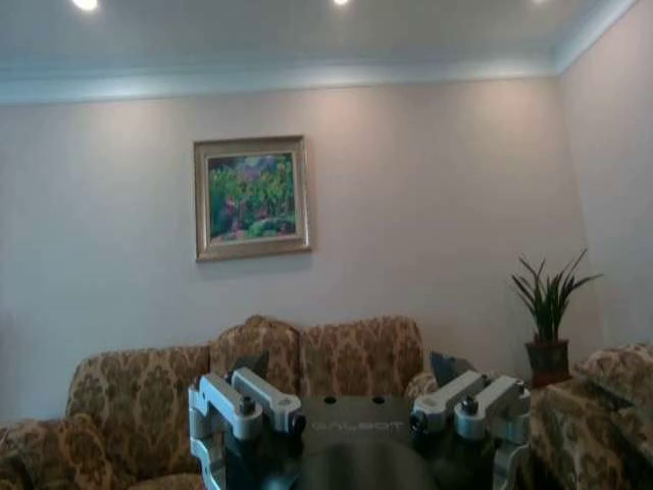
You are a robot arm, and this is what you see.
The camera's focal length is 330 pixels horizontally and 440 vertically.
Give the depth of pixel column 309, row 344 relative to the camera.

approximately 197.1 centimetres

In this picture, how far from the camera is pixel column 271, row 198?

approximately 235.0 centimetres

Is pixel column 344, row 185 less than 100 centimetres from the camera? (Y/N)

N

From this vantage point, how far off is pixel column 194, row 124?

approximately 237.1 centimetres

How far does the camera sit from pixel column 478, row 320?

approximately 239.3 centimetres

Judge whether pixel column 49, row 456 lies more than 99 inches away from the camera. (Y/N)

N

